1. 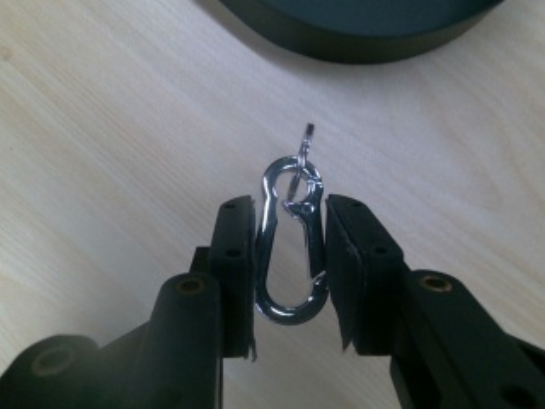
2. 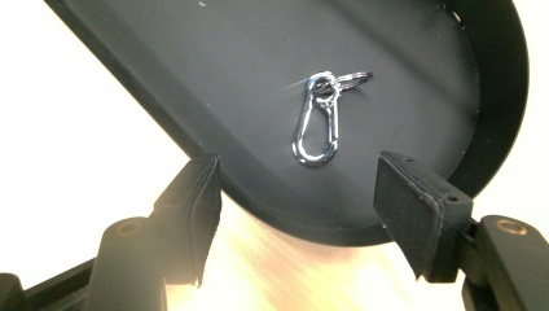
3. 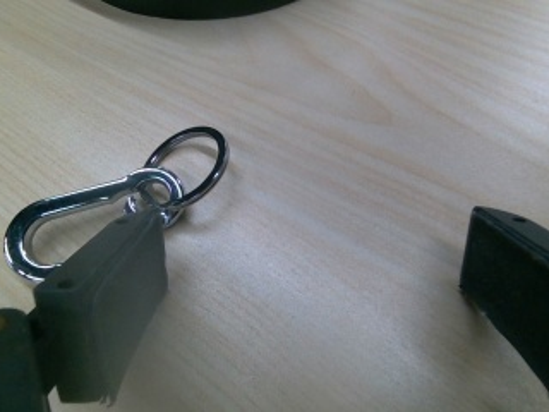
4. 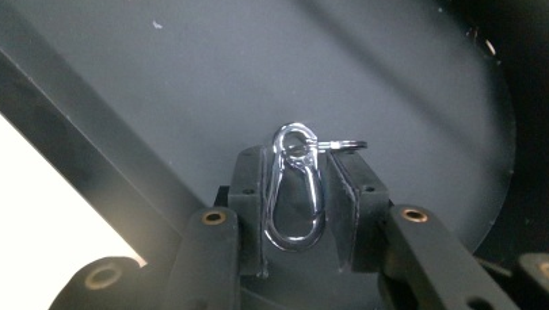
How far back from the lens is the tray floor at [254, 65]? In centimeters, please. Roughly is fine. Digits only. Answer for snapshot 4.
12

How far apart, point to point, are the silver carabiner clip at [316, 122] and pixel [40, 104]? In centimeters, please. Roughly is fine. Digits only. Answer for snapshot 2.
16

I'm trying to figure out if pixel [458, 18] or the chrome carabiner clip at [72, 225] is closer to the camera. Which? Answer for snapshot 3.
chrome carabiner clip at [72, 225]

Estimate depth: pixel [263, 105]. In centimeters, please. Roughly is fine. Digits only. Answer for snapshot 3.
13

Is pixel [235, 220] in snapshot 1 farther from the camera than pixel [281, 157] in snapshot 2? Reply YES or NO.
NO

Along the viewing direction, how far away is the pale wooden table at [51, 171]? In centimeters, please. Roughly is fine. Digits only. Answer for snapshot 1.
16

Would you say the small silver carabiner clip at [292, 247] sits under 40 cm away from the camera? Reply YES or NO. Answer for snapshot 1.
YES

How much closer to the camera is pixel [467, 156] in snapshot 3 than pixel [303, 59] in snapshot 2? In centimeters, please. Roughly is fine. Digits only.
4

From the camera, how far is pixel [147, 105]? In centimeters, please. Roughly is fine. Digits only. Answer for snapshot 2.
16

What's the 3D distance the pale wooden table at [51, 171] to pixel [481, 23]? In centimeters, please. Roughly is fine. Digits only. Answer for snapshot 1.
19

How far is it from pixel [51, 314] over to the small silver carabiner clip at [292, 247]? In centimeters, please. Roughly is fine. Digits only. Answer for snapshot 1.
11

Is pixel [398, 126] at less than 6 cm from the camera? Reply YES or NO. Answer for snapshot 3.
NO

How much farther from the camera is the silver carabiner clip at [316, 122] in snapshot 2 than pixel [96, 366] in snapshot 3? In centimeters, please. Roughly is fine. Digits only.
9

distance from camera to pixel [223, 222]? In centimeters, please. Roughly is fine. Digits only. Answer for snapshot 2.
15

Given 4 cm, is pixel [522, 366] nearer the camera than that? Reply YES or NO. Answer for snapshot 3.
NO

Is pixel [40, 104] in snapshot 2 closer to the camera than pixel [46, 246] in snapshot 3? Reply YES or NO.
NO

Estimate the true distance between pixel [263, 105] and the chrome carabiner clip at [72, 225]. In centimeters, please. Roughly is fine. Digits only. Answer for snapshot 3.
7

